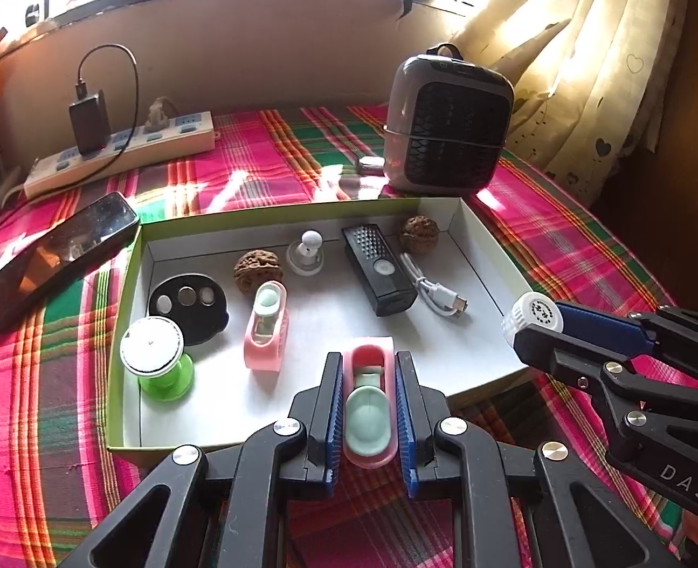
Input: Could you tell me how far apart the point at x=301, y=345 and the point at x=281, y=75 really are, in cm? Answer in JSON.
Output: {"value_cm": 44}
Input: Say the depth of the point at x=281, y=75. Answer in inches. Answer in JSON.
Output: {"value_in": 17}
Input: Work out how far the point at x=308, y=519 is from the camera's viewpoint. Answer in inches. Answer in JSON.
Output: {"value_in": 5}
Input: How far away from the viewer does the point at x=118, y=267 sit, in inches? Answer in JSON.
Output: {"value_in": 8}
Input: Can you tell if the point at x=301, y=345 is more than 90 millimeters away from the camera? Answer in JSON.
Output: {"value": true}
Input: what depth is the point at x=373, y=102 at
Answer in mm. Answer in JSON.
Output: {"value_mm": 513}
